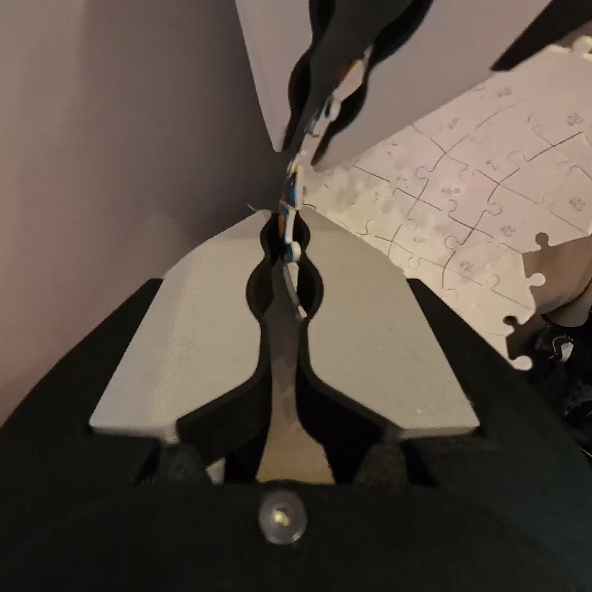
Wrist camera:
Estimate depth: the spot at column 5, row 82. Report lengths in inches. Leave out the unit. 4.2
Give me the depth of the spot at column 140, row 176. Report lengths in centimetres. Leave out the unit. 13.6
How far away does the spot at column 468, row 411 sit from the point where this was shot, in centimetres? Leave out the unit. 6.9
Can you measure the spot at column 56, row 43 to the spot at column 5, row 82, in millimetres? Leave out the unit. 19
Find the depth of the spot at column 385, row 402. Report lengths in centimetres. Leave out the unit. 7.0
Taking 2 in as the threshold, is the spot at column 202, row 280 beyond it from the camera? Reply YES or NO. YES
